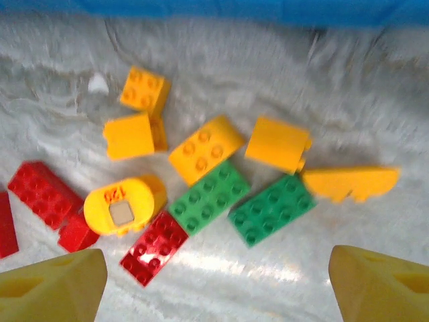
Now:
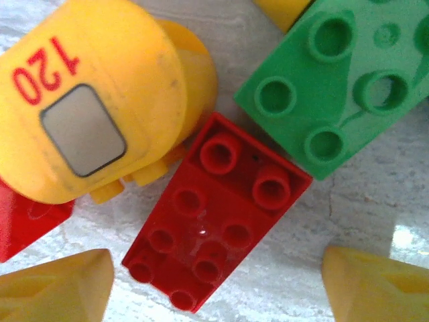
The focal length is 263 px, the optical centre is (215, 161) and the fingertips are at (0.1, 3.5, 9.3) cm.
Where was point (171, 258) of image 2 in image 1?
[139, 262]
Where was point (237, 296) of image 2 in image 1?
[164, 288]
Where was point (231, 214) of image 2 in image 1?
[163, 245]
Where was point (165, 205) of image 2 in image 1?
[140, 240]
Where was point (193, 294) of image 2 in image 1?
[145, 277]
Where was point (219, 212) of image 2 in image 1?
[159, 244]
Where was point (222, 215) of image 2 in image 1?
[160, 245]
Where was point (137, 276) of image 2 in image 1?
[125, 266]
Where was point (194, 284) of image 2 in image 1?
[146, 272]
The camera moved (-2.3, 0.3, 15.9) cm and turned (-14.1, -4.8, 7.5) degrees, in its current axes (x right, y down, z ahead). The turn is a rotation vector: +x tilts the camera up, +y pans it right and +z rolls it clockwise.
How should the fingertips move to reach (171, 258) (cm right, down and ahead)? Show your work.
Same point in image 1: (139, 262)
Lens distortion: small
With the camera's turn undone = (139, 262) rotated by (14.1, 4.8, -7.5) degrees = (175, 199)
Shift in y = 199 - 258 = -59 px
Pixels from centre = 199 - 161 = 38 px
Depth = (focal length * move down - pixels from centre * move ahead) / shift = (263 * 0.3 - 38 * 15.9) / (-59) = (78.9 - 604.2) / (-59) = -525.3 / (-59) = 8.9 cm
Right of the camera = (x - centre x) * depth / focal length = (171 - 215) * 8.9 / 263 = -1.5 cm
Down from the camera = (y - centre y) * depth / focal length = (258 - 161) * 8.9 / 263 = 3.3 cm
From the fingertips = (right, down, depth) - fingertips = (-1.5, 3.3, 8.9) - (0.1, 3.5, 9.3) = (-1.6, -0.2, -0.4) cm
Between the fingers? yes
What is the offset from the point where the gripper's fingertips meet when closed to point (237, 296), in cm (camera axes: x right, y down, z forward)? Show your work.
Same point in image 1: (164, 288)
Lens distortion: small
With the camera's turn undone = (164, 288) rotated by (14.1, 4.8, -7.5) degrees = (201, 218)
Shift in y = 218 - 296 = -78 px
Pixels from centre = 218 - 161 = 57 px
Depth = (focal length * move down - pixels from centre * move ahead) / shift = (263 * 0.3 - 57 * 15.9) / (-78) = (78.9 - 906.3) / (-78) = -827.4 / (-78) = 10.6 cm
Right of the camera = (x - centre x) * depth / focal length = (237 - 215) * 10.6 / 263 = 0.9 cm
Down from the camera = (y - centre y) * depth / focal length = (296 - 161) * 10.6 / 263 = 5.4 cm
From the fingertips = (right, down, depth) - fingertips = (0.9, 5.4, 10.6) - (0.1, 3.5, 9.3) = (0.8, 1.9, 1.3) cm
Between the fingers? no
